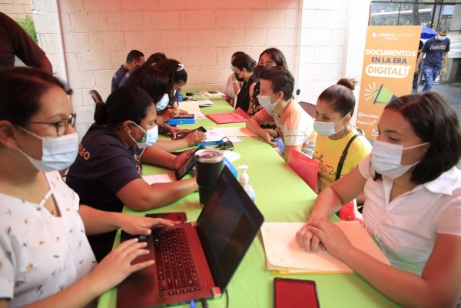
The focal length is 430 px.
**Question:** Is the red folder at pixel (304, 167) or is the eyeglasses at pixel (60, 124) the farther one from the camera?
**Answer:** My answer is the red folder.

**Question:** Find the depth of the white paper at pixel (309, 261). Round it.
**Answer:** Looks like 100 cm.

**Question:** Depth of the white face mask at pixel (54, 152) from the viewer? Round it.
**Answer:** Roughly 96 cm.

